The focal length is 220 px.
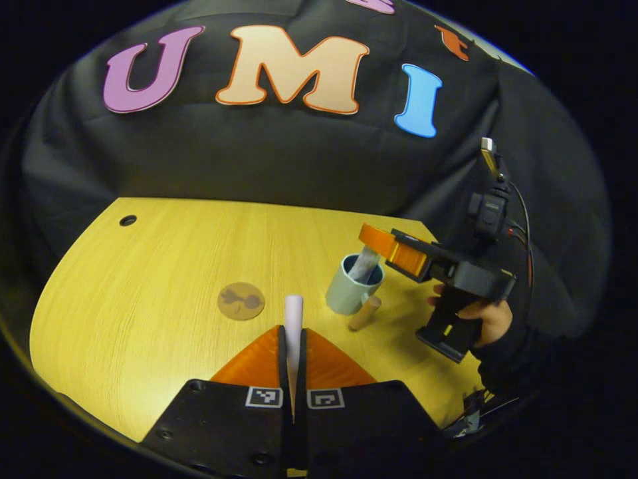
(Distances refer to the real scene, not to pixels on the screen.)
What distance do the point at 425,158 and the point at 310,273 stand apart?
0.553 metres

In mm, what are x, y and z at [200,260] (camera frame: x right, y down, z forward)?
(-239, 48, 381)

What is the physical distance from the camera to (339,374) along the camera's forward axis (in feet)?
0.278

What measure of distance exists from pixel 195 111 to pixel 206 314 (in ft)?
1.654

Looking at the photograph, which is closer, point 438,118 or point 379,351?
point 379,351

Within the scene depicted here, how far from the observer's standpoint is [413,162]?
605mm

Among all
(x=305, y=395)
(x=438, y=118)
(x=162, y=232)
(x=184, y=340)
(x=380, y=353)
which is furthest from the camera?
(x=438, y=118)

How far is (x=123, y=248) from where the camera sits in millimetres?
324

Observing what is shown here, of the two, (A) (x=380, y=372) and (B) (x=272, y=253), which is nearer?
(A) (x=380, y=372)

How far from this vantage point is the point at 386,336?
340 millimetres

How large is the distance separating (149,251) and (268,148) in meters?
0.404

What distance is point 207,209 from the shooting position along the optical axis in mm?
531

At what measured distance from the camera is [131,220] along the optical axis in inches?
15.67

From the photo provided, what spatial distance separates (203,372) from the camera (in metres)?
0.208

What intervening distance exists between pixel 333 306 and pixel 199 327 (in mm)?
233

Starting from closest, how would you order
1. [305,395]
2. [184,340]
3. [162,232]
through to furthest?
[305,395]
[184,340]
[162,232]

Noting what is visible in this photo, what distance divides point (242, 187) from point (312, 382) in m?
0.573

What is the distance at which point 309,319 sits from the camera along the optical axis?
1.115 feet

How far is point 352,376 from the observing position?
0.270 feet

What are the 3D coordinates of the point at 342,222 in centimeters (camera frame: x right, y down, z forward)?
(7.2, -5.8, 64.1)

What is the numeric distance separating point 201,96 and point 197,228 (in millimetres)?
374

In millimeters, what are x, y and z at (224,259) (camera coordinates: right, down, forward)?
(-194, 46, 404)
